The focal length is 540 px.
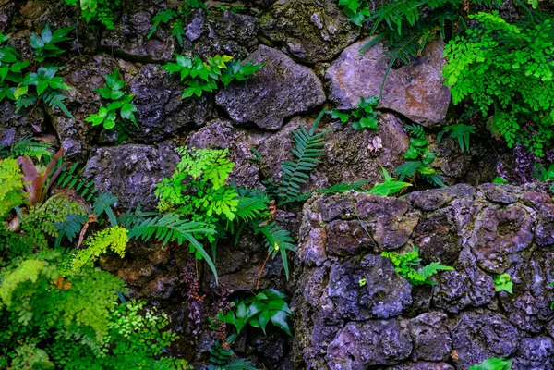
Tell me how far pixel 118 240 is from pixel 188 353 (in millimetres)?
1206

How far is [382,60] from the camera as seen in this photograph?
186 inches

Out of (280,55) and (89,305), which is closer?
(89,305)

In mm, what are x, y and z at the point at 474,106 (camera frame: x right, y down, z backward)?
(1703, -674, -4672)

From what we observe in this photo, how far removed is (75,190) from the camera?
14.1 ft

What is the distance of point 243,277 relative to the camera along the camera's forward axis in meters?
4.28

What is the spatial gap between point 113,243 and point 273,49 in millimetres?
2248

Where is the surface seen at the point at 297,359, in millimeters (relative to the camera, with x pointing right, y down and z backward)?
(139, 1165, -3621)

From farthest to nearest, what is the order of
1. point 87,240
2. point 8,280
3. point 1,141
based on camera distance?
point 1,141, point 87,240, point 8,280

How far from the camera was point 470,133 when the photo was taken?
4691 mm

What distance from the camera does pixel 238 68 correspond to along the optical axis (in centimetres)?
452

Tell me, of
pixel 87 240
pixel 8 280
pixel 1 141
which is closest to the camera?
pixel 8 280

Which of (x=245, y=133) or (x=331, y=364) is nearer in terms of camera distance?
(x=331, y=364)

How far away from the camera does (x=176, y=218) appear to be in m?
3.88

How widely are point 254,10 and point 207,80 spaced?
85 centimetres

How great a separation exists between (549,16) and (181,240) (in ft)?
11.7

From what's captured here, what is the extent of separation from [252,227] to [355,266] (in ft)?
3.58

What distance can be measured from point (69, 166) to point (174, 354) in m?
1.70

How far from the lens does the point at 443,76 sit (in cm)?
407

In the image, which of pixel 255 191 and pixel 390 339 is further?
pixel 255 191

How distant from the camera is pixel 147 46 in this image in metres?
4.60

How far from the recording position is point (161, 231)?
3.97 meters

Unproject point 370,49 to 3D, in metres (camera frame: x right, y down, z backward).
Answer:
(0.83, -1.19, -4.76)
